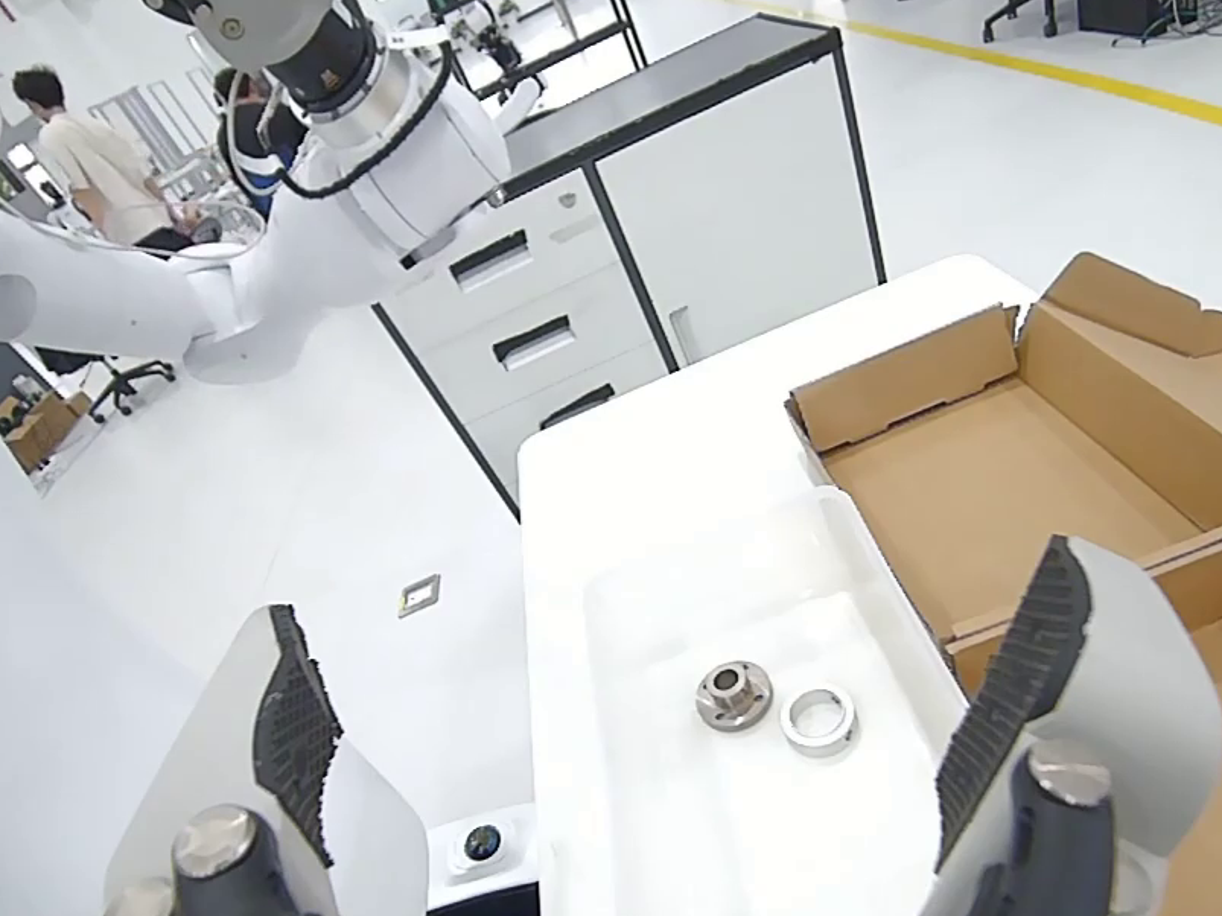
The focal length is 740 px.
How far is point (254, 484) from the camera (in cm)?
294.6
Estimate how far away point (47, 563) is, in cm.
39.3
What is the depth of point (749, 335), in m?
1.18
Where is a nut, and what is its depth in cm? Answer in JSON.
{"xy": [735, 694], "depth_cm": 50.6}
